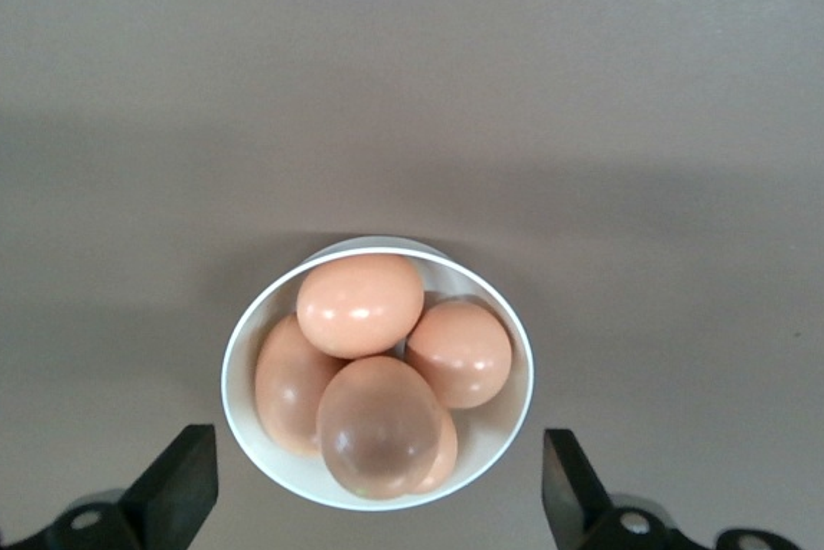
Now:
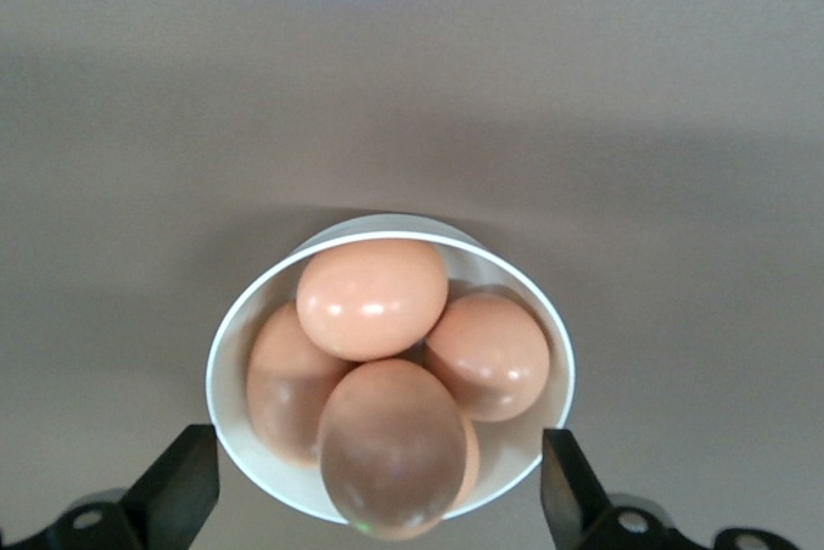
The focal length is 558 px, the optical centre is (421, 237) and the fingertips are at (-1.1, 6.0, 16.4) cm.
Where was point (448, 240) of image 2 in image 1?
[424, 254]
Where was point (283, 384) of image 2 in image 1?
[287, 382]
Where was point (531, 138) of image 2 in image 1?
[493, 170]
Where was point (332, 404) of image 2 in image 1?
[328, 394]
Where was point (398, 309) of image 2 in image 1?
[382, 313]
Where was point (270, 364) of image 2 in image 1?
[275, 365]
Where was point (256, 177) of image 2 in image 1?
[260, 208]
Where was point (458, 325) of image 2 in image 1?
[434, 326]
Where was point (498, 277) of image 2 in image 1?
[468, 288]
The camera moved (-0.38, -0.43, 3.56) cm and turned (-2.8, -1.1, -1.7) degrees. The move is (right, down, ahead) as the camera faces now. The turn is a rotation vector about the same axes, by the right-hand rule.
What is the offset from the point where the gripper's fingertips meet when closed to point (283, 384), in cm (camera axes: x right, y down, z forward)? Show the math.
Match in image 1: (287, 382)
Lens distortion: small
Corrected for the turn = (287, 382) rotated by (2.8, 1.1, 1.7) degrees = (296, 349)
Disparity in y = 349 - 384 = -35 px
Pixels from centre = 349 - 237 = 112 px
Depth = (focal length × move down - pixels from centre × move ahead) / disparity = (558 × (-0.43) - 112 × 3.56) / (-35) = (-239.94 - 398.72) / (-35) = -638.66 / (-35) = 18.2 cm
Right of the camera = (x - centre x) × depth / focal length = (283 - 421) × 18.2 / 558 = -4.5 cm
Down from the camera = (y - centre y) × depth / focal length = (384 - 237) × 18.2 / 558 = 4.8 cm
From the fingertips = (right, down, depth) - fingertips = (-4.5, 4.8, 18.2) - (-1.1, 6.0, 16.4) = (-3.4, -1.2, 1.8) cm
Between the fingers? no
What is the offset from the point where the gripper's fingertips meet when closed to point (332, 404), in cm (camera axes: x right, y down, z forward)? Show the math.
Match in image 1: (328, 394)
Lens distortion: small
Corrected for the turn = (328, 394) rotated by (2.8, 1.1, 1.7) degrees = (336, 362)
Disparity in y = 362 - 404 = -42 px
Pixels from centre = 362 - 237 = 125 px
Depth = (focal length × move down - pixels from centre × move ahead) / disparity = (558 × (-0.43) - 125 × 3.56) / (-42) = (-239.94 - 445) / (-42) = -684.94 / (-42) = 16.3 cm
Right of the camera = (x - centre x) × depth / focal length = (332 - 421) × 16.3 / 558 = -2.6 cm
Down from the camera = (y - centre y) × depth / focal length = (404 - 237) × 16.3 / 558 = 4.9 cm
From the fingertips = (right, down, depth) - fingertips = (-2.6, 4.9, 16.3) - (-1.1, 6.0, 16.4) = (-1.5, -1.1, -0.1) cm
Between the fingers? maybe
